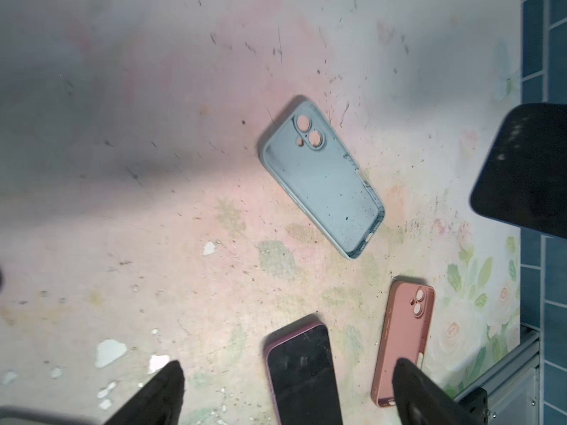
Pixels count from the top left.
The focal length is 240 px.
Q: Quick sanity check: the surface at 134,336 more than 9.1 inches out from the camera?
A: No
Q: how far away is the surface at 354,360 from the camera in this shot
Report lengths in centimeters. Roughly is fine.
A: Approx. 27 centimeters
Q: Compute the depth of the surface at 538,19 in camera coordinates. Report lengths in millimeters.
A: Approx. 435 millimeters
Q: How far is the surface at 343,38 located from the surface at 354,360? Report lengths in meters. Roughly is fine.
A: Approx. 0.33 meters
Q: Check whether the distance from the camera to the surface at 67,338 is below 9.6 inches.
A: Yes
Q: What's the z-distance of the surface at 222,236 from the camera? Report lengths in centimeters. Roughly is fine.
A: Approx. 21 centimeters
